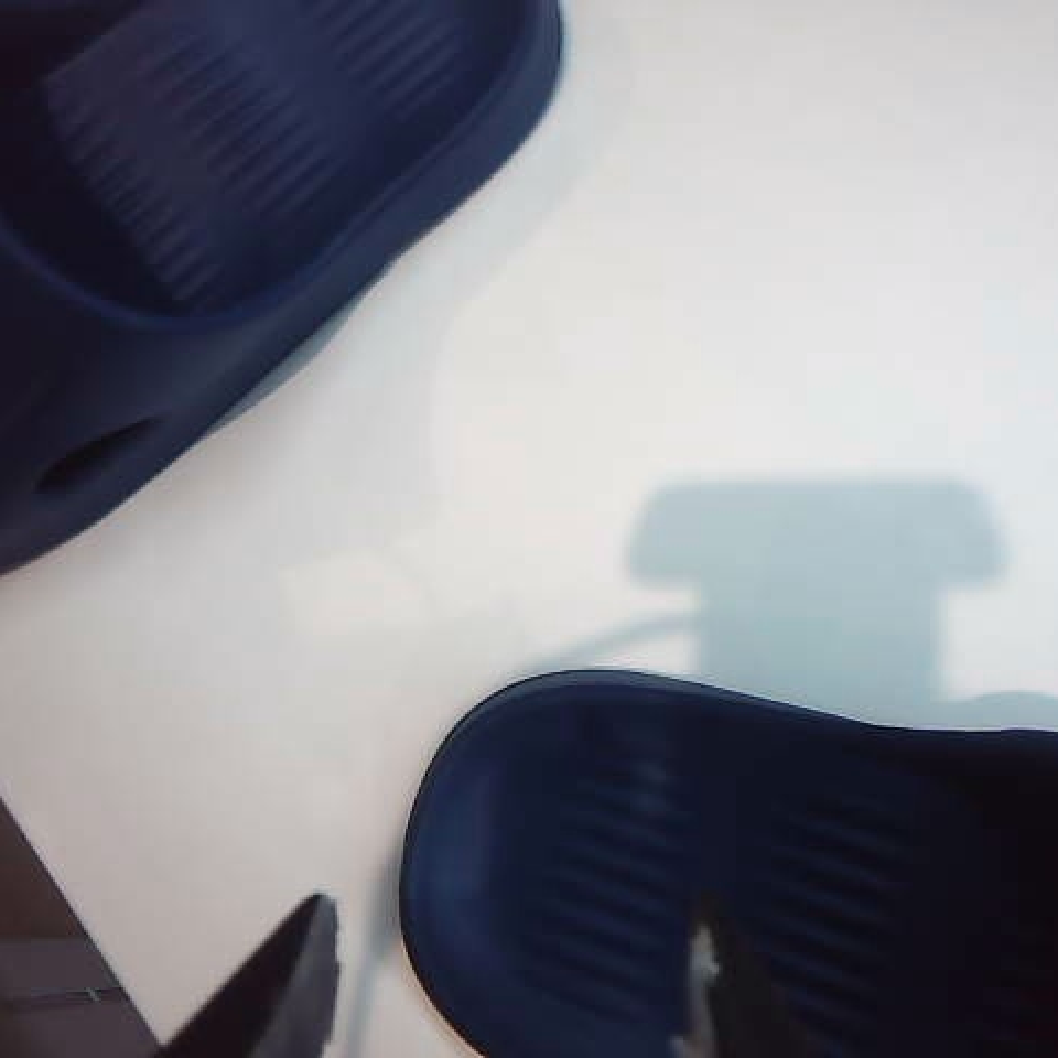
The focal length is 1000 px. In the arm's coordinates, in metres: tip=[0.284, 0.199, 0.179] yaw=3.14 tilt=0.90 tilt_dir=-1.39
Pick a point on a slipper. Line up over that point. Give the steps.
Slipper: pixel (146, 188)
Spot straight below the gripper: (704, 892)
Gap right in the image ~ -0.141 m
Gap up in the image ~ 0.173 m
Image right, in the arm's axes = (cos(yaw), sin(yaw)) = (cos(3.14), sin(3.14)) = (-1.000, 0.002)
Image up, in the arm's axes = (-sin(yaw), cos(yaw)) = (-0.002, -1.000)
Move = gap right * image right + gap up * image up = -0.141 * (-1.000, 0.002) + 0.173 * (-0.002, -1.000) = (0.141, -0.173) m
New position = tip + move = (0.284, 0.199) + (0.141, -0.173) = (0.425, 0.026) m
Distance to move = sqrt(0.141**2 + (-0.173)**2) = 0.223 m
Lined up to begin with (within 0.02 m)? 0.223 >= 0.02, so no
